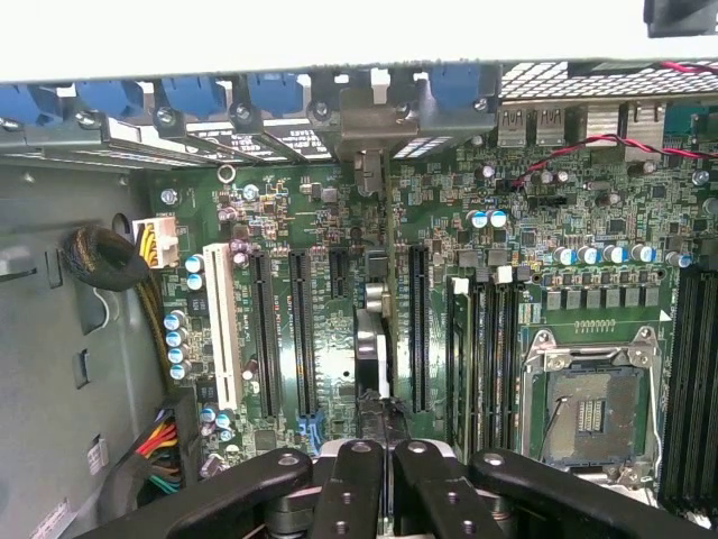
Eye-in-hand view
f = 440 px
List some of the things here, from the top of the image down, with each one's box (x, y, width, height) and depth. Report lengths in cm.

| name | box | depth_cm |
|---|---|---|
| blue plastic latch | [429, 63, 51, 46] | 10.1 |
| blue plastic latch | [248, 73, 55, 44] | 10.2 |
| blue plastic latch | [162, 76, 65, 43] | 10.1 |
| blue plastic latch | [75, 81, 69, 37] | 10.1 |
| blue plastic latch | [0, 85, 63, 42] | 10.1 |
| white PCI slot | [203, 244, 40, 166] | 21.6 |
| cylindrical capacitor | [630, 244, 25, 19] | 22.0 |
| cylindrical capacitor | [602, 245, 24, 19] | 22.1 |
| black memory slot | [408, 246, 22, 166] | 22.2 |
| cylindrical capacitor | [578, 246, 21, 19] | 22.1 |
| cylindrical capacitor | [553, 247, 23, 19] | 22.1 |
| black memory slot | [288, 250, 29, 167] | 22.6 |
| black expansion slot | [250, 252, 32, 165] | 23.0 |
| cylindrical capacitor | [665, 252, 27, 16] | 22.3 |
| cylindrical capacitor | [185, 254, 19, 19] | 22.1 |
| black expansion slot | [659, 266, 59, 249] | 24.7 |
| cylindrical capacitor | [163, 310, 23, 21] | 22.6 |
| cylindrical capacitor | [165, 328, 23, 20] | 22.7 |
| cylindrical capacitor | [167, 344, 23, 20] | 22.8 |
| cylindrical capacitor | [215, 409, 19, 20] | 24.0 |

